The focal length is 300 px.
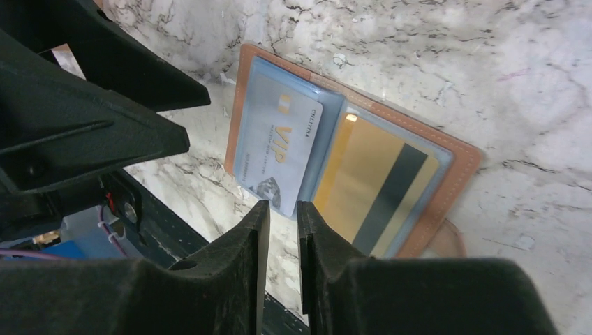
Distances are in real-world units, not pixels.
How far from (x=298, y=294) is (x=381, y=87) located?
0.18m

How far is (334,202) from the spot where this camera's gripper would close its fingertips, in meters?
0.05

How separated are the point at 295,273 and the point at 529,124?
0.620 feet

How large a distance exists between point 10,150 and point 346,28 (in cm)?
17.0

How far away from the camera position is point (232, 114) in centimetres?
22.9

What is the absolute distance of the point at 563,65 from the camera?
115 mm

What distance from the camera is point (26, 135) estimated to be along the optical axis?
13.8cm

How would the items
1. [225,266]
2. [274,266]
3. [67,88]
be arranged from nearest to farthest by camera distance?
[225,266] < [67,88] < [274,266]

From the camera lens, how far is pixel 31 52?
0.420 feet

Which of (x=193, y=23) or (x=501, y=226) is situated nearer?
(x=501, y=226)

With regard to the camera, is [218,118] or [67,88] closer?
[67,88]

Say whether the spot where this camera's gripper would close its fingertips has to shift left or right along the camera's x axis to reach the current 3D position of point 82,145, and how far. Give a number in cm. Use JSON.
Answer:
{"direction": "left", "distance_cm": 10.0}

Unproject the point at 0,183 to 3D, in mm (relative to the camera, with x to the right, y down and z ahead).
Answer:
(-137, 7, 138)

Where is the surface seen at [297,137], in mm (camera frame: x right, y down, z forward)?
(0, -19, 186)

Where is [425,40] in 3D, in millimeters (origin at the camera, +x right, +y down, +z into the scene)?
(59, -60, 140)

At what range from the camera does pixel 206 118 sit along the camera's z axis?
257mm

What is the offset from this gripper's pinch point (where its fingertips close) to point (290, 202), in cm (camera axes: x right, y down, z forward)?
(0.2, 0.4, 5.9)

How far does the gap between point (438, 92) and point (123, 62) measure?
0.19 meters

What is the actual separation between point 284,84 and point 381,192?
84mm

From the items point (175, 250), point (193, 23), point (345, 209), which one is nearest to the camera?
point (345, 209)

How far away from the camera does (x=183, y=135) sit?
0.504 ft

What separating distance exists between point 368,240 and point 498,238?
0.07 metres

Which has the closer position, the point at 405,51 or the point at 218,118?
the point at 405,51

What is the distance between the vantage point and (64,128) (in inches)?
5.55

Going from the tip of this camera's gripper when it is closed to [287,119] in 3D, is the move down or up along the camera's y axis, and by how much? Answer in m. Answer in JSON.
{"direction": "up", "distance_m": 0.049}

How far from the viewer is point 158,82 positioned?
0.20 m

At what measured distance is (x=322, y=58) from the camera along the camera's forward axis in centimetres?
17.5
